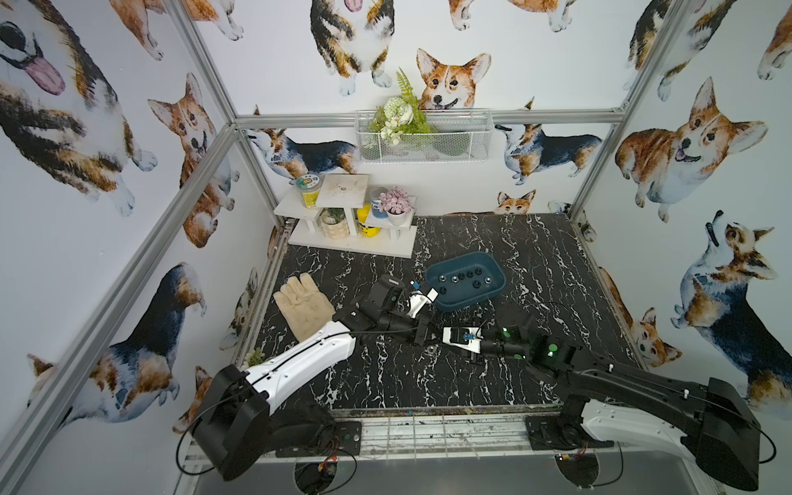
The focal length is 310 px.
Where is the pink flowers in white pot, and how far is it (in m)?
(395, 202), 0.915 m
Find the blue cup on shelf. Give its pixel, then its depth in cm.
(375, 192), 98.5 cm
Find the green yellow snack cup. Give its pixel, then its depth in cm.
(309, 185), 99.5 cm
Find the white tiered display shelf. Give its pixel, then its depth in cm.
(342, 220), 110.8 cm
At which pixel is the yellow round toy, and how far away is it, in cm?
(363, 213), 106.5 cm
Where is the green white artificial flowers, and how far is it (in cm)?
(401, 114), 78.7 cm
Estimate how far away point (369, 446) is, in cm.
74.6
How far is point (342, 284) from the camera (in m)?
1.04
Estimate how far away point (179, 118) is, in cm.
73.9
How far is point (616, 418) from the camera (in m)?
0.59
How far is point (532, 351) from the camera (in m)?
0.59
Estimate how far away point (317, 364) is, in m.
0.51
